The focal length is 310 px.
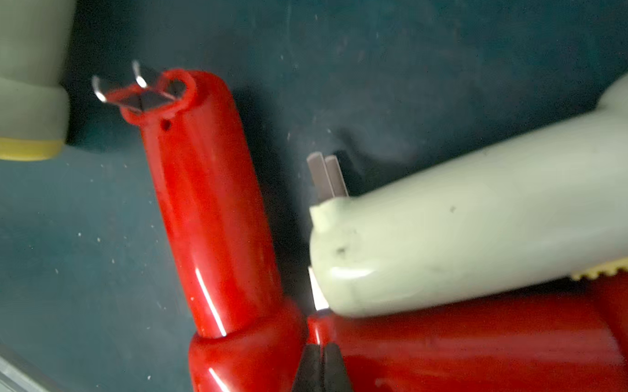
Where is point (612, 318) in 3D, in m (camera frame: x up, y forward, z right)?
(-0.028, 0.076, 0.073)

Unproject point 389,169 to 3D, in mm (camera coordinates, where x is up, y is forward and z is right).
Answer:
(10, 118, 29)

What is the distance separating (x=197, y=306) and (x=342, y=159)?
0.074 meters

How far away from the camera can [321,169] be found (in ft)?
0.362

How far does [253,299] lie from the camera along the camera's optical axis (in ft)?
0.363

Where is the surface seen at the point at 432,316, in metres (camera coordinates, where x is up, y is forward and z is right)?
(-0.033, 0.091, 0.035)

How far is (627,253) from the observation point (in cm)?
7.2

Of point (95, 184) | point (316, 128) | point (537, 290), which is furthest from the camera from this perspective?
point (95, 184)

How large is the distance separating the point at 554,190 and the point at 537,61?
4.9 cm

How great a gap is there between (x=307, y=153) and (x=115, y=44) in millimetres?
113

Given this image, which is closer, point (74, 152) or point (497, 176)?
point (497, 176)

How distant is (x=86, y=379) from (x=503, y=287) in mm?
248

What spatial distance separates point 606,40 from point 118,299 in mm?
242

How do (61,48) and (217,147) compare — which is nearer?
(217,147)

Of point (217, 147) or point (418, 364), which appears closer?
point (418, 364)

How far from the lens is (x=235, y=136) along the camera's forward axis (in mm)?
114

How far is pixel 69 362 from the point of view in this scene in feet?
0.682

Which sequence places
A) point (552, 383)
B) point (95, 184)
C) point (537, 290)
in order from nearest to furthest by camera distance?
point (552, 383) < point (537, 290) < point (95, 184)

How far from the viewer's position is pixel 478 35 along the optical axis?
10.1 centimetres

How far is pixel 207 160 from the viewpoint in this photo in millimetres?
108

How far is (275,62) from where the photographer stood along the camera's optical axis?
12.7 cm

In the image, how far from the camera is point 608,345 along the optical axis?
0.244ft

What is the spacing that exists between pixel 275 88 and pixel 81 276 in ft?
0.538
